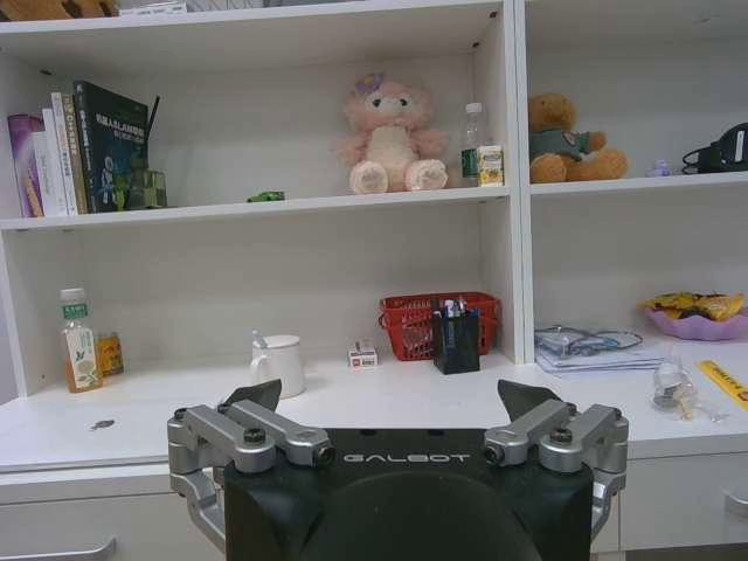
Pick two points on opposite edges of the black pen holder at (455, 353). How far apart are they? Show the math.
Actual size ≈ 10.5 cm
Edge pixels: (455, 318), (456, 373)
Apparent size = sqrt((456 - 455)^2 + (373 - 318)^2) = 55 px
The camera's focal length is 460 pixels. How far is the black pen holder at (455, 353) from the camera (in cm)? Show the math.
Distance = focal length * actual size / apparent size = 460 * 10.5 / 55 = 87.8 cm
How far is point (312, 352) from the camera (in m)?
1.092
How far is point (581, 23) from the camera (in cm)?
93.1
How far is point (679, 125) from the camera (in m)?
1.083
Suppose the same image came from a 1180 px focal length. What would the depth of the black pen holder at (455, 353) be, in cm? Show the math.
Distance = focal length * actual size / apparent size = 1180 * 10.5 / 55 = 225.3 cm
